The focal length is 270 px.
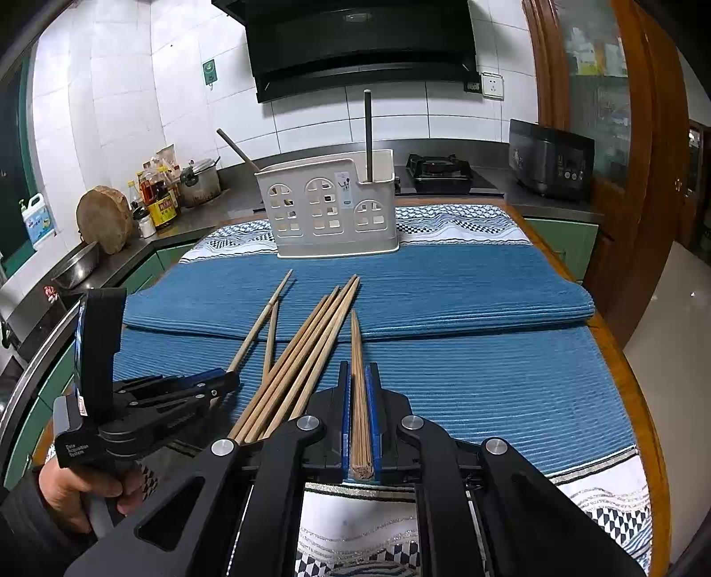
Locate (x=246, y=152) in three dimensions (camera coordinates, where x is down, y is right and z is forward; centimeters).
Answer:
(-70.6, -50.8, 107.4)

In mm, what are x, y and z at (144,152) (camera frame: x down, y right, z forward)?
(-739, -1033, 889)

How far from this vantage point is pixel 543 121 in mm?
772

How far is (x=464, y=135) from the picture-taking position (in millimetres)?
936

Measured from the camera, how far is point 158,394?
7.27 inches

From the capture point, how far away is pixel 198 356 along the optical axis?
0.28 meters

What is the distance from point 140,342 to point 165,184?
2.953 ft

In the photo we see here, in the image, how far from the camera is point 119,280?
654 millimetres

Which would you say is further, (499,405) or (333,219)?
(333,219)

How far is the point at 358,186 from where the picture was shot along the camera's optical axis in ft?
1.10

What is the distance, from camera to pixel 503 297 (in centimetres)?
27.5

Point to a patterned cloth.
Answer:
(599, 510)

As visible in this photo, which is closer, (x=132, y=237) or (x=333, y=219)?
(x=333, y=219)

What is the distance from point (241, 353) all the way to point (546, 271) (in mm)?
388

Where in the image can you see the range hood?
(365, 40)

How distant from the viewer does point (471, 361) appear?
0.762ft

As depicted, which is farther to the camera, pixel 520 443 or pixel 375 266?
pixel 375 266

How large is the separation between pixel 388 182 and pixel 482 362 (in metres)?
0.25

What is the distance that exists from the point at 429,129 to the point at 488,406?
3.692 feet

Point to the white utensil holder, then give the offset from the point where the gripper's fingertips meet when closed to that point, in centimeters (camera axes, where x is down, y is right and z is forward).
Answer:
[329, 213], offset (-15.9, -3.6, 23.4)
